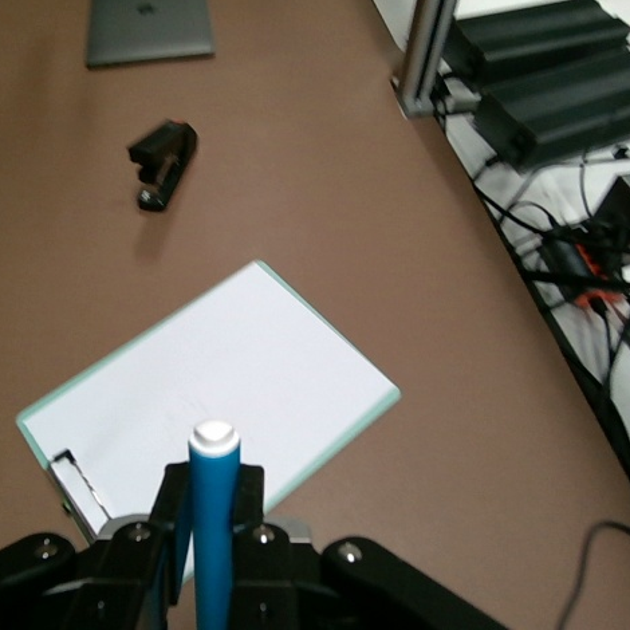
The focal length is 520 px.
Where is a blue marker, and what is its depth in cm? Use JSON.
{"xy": [213, 443], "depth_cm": 15.8}
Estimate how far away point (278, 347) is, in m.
0.538
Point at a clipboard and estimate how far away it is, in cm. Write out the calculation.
Pixel: (245, 355)
Opposite edges: (69, 509), (339, 334)
Span in pixels = √((339 − 69)² + (509 − 334)²) = 322 px
True span ≈ 30.6 cm
Depth = focal length × true span / span in pixels = 520 × 30.6 / 322 = 49.4 cm
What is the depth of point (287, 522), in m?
0.148
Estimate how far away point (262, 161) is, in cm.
70.4
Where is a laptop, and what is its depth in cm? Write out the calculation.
Pixel: (138, 23)
Opposite edges: (89, 26), (211, 26)
Span in pixels = 211 − 89 = 122 px
True span ≈ 21.4 cm
Depth = focal length × true span / span in pixels = 520 × 21.4 / 122 = 91.2 cm
